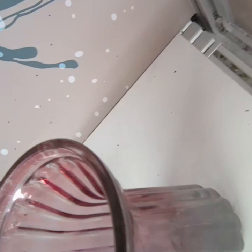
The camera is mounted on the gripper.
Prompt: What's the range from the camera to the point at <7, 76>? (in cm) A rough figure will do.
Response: approx. 33 cm

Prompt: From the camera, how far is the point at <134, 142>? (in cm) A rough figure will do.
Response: approx. 36 cm

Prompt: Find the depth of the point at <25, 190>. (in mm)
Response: approx. 132 mm

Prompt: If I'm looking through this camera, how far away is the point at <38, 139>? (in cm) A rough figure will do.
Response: approx. 42 cm

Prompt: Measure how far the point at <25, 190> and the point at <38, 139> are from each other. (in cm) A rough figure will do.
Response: approx. 30 cm

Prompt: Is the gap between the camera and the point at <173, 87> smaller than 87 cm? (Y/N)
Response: Y

